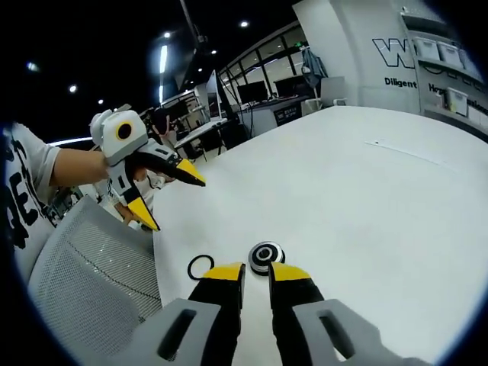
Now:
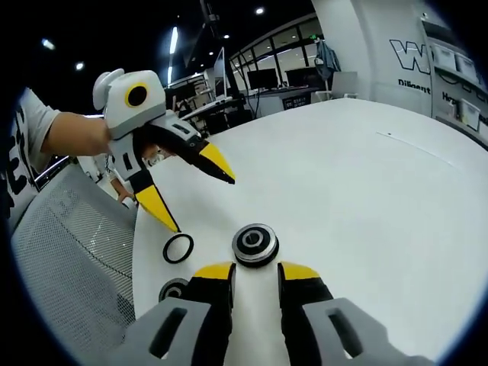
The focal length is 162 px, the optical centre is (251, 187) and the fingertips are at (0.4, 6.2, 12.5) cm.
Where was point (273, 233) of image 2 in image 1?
[280, 248]
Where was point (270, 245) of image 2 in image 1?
[278, 258]
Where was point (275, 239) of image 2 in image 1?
[282, 252]
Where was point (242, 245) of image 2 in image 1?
[257, 259]
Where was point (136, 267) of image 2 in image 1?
[162, 288]
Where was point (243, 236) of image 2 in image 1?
[257, 252]
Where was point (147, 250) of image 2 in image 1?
[171, 272]
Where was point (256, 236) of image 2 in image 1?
[267, 251]
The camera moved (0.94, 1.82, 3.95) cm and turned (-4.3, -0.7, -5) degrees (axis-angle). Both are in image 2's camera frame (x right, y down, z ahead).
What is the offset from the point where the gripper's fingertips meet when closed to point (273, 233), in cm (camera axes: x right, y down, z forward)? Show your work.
Same point in image 1: (280, 248)
Lens distortion: small
With the camera's turn undone = (280, 248) rotated by (4.3, 0.7, 5) degrees = (276, 237)
Shift in y = 237 − 233 = 4 px, too small to triangulate
Depth by eye ≈ 14.1 cm
Right of the camera ≈ 2.0 cm
Down from the camera ≈ 4.2 cm
Offset = (right, down, depth) − fingertips = (2.0, 4.2, 14.1) − (0.4, 6.2, 12.5) = (1.6, -2.0, 1.6) cm
If I closed now, would that point be between the fingertips? no
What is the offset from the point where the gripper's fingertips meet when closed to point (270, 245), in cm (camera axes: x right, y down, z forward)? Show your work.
Same point in image 1: (278, 258)
Lens distortion: small
With the camera's turn undone = (278, 258) rotated by (4.3, 0.7, 5) degrees = (274, 246)
Shift in x = 274 − 270 = 4 px, too small to triangulate
Depth by eye ≈ 13.1 cm
Right of the camera ≈ 1.6 cm
Down from the camera ≈ 5.0 cm
Offset = (right, down, depth) − fingertips = (1.6, 5.0, 13.1) − (0.4, 6.2, 12.5) = (1.2, -1.2, 0.6) cm
If I closed now, would that point be between the fingertips? maybe
